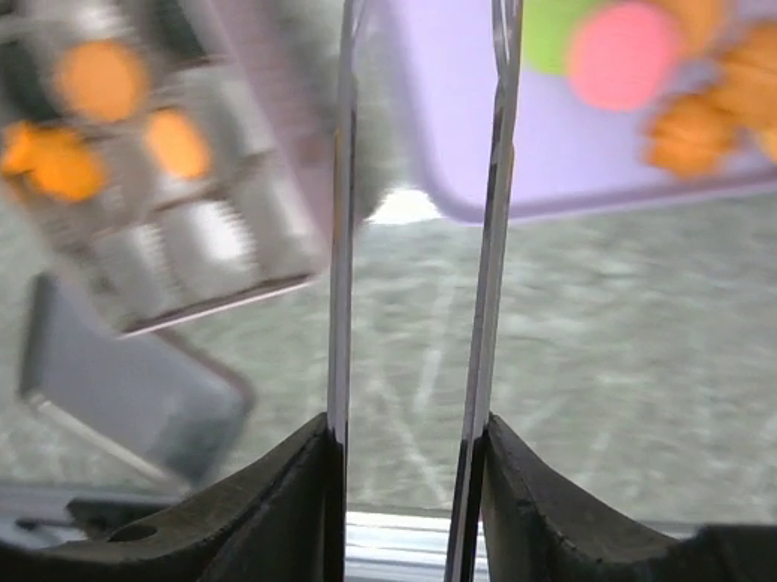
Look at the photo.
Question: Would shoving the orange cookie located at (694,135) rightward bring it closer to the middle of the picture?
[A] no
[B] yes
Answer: A

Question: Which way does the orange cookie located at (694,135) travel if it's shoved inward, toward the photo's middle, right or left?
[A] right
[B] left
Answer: B

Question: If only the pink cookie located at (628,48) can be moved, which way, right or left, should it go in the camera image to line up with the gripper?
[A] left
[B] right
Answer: A

